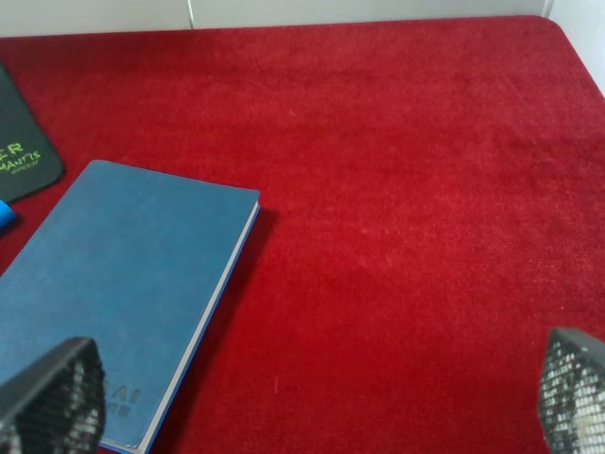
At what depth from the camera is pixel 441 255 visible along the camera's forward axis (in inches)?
17.60

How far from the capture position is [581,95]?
571 mm

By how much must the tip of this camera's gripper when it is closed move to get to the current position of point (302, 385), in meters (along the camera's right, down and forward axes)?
(-0.004, 0.074, 0.261)

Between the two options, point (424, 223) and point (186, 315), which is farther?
point (424, 223)

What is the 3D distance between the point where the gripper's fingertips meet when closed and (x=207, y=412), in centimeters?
27.4

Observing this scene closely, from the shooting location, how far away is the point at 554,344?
120mm

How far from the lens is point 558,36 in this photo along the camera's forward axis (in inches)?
25.16

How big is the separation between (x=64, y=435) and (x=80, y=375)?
1.2cm

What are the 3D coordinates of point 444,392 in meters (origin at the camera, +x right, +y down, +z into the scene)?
(0.091, 0.108, 0.377)

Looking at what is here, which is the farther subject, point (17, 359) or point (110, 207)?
point (110, 207)

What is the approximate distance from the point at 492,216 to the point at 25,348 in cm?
42.3

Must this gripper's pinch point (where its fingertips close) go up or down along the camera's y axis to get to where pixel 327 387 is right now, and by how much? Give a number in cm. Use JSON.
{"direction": "down", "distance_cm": 7.5}

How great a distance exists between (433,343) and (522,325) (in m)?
0.07

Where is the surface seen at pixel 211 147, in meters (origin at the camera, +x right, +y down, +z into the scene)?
(-0.086, -0.074, 0.532)

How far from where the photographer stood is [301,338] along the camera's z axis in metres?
0.40

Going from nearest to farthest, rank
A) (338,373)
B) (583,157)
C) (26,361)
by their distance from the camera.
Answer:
(26,361), (338,373), (583,157)

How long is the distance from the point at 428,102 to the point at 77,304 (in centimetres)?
36.9

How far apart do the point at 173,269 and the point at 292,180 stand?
0.14 m

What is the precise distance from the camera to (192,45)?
0.64 m

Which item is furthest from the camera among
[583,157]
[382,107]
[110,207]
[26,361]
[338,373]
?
[382,107]

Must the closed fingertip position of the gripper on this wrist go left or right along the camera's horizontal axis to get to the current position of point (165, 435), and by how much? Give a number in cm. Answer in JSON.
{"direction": "left", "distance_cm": 8.9}

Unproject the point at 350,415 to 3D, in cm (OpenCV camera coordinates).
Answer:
(2.9, 12.0, 36.8)

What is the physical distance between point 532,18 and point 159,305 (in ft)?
1.75

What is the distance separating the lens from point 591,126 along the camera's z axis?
0.54 m

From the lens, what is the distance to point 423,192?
0.49 metres

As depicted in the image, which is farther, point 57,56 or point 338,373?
point 57,56

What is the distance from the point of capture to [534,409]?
0.37m
